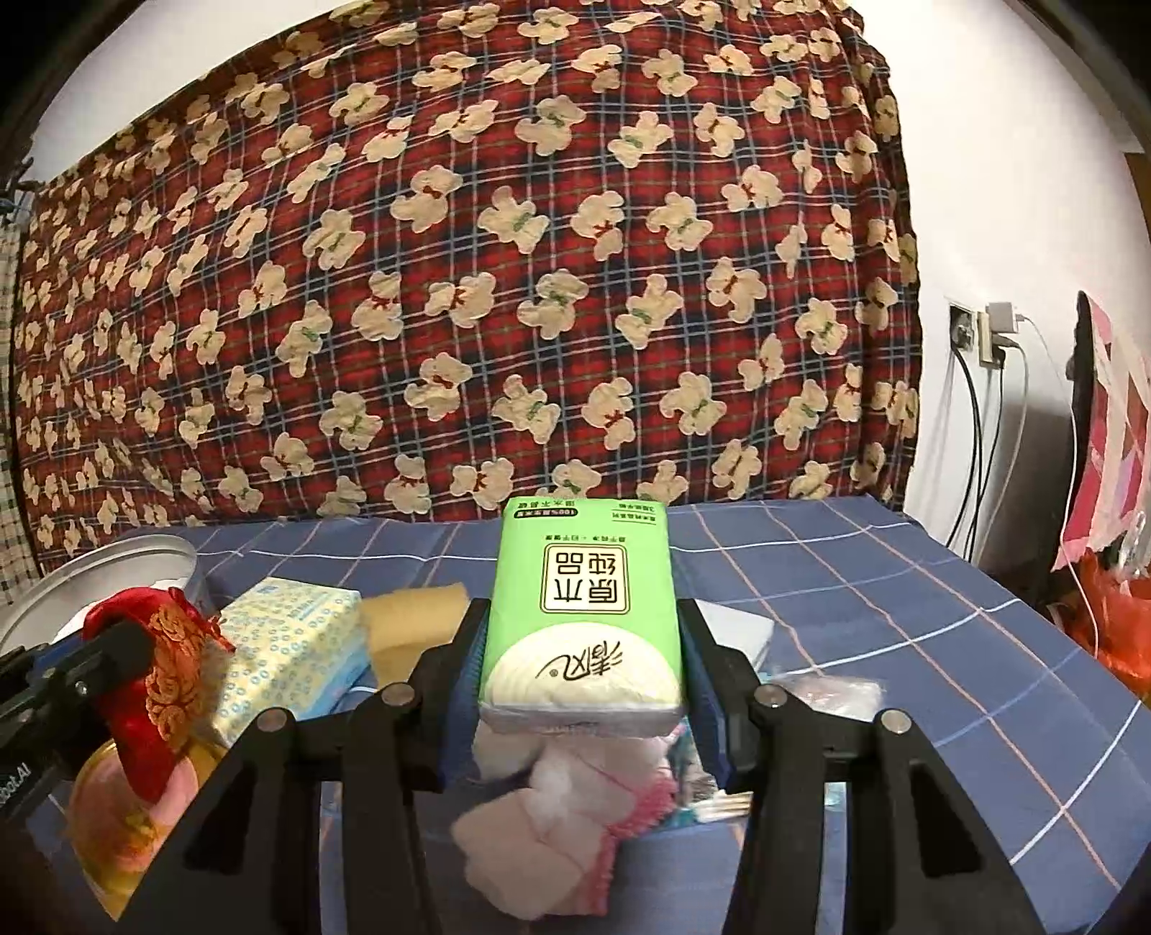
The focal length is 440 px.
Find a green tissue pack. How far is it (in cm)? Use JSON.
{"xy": [581, 651], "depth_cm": 9.7}
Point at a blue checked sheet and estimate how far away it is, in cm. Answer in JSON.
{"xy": [933, 641], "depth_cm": 23.4}
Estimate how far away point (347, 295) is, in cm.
38.8
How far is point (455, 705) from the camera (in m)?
0.080
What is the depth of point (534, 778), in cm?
14.2
